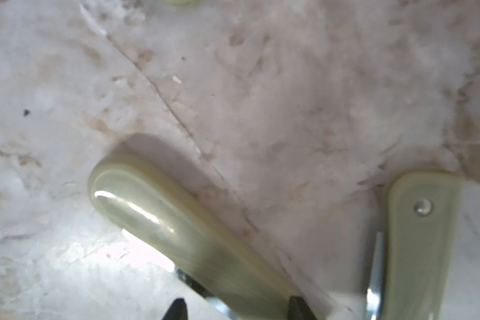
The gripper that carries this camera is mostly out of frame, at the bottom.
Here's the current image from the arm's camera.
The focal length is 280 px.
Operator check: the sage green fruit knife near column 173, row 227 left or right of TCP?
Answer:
left
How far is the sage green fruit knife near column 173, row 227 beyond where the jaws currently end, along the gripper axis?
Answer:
roughly 11 mm
